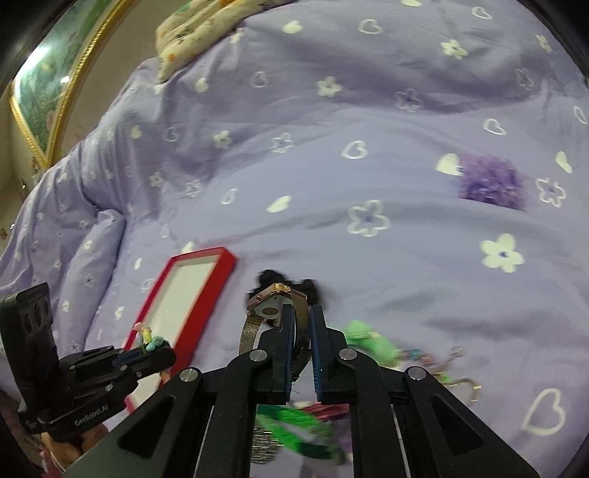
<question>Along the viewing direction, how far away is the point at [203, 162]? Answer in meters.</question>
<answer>Roughly 0.456 m.</answer>
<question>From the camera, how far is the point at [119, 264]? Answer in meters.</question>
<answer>0.619 m from the camera.</answer>
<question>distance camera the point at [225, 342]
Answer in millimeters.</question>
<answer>About 234 mm from the camera.</answer>
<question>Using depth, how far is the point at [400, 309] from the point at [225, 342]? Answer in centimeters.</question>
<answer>About 18.8 cm, straight-line.</answer>
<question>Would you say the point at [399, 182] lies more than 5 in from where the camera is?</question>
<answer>yes</answer>
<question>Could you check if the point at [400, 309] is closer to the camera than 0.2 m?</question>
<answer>yes</answer>
